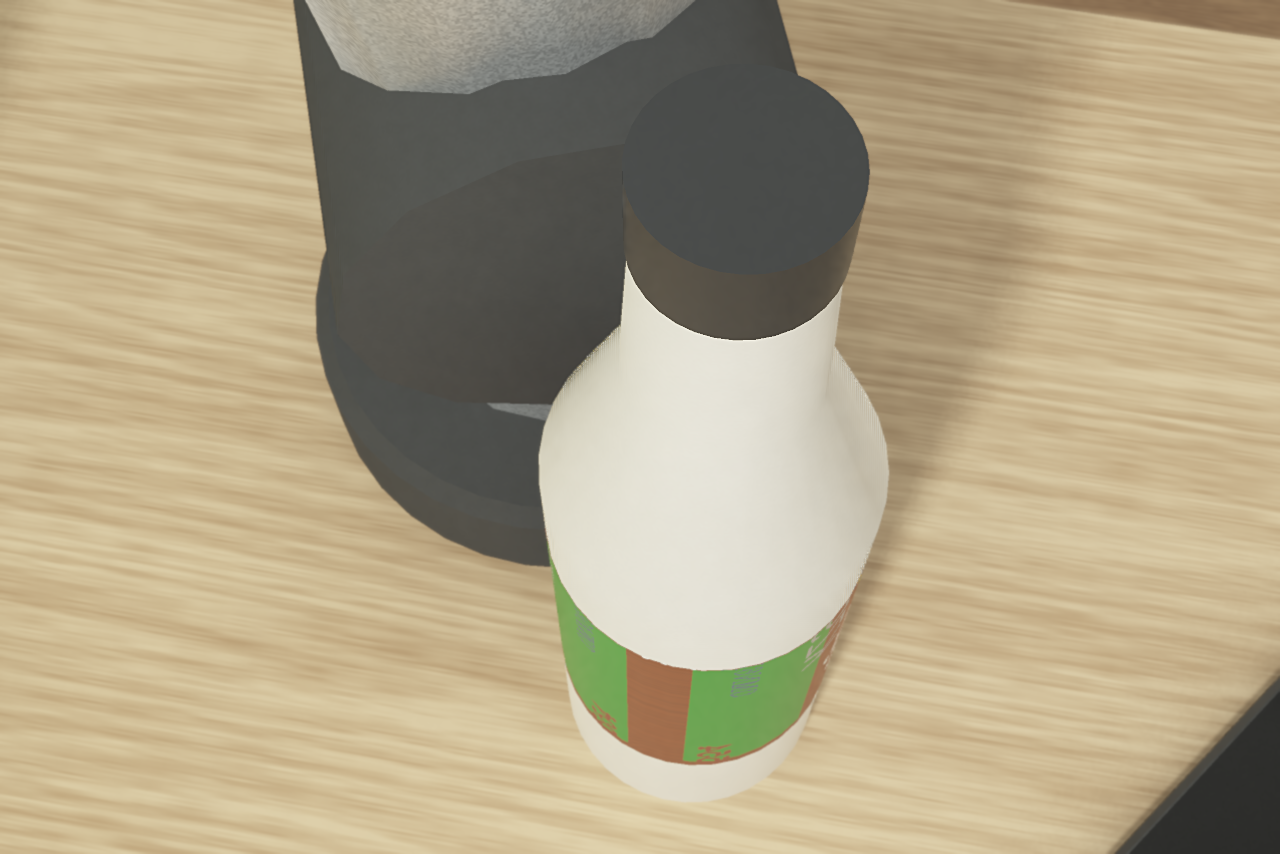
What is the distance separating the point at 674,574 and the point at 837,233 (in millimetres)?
84

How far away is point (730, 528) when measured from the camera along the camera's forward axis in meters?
0.257

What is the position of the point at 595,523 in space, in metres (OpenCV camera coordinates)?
(-0.007, 0.015, 0.270)

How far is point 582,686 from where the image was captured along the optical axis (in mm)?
355

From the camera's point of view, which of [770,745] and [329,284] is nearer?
[770,745]

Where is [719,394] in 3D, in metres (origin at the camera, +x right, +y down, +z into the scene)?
(0.011, -0.004, 0.228)

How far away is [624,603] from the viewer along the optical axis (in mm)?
277

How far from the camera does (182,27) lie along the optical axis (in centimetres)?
49.4

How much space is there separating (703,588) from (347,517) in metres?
0.185

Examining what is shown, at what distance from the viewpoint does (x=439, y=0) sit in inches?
10.08

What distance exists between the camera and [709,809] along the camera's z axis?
1.317 ft

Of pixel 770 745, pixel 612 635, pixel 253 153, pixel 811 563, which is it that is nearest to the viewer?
pixel 811 563

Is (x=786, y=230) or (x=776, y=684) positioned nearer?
(x=786, y=230)

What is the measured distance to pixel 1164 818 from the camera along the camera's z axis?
392mm

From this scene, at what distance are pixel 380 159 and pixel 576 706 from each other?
15.2 centimetres

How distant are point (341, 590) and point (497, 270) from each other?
0.490ft

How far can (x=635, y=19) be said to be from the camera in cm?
27.6
